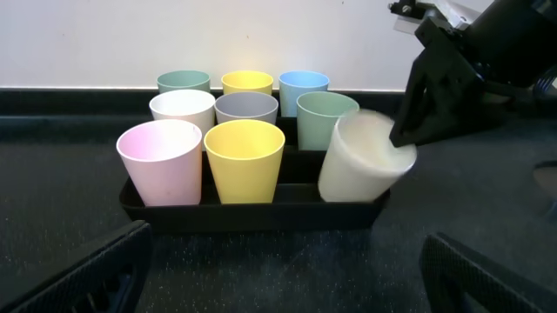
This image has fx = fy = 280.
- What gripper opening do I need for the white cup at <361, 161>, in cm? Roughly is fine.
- Something like 7 centimeters.
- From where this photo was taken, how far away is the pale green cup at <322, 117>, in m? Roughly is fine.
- Depth: 0.33 meters.
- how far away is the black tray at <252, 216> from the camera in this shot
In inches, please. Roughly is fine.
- The depth is 11 inches.
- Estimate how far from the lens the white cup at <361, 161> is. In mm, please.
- Depth: 246 millimeters.
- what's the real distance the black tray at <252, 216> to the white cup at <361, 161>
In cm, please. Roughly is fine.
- About 12 centimeters.
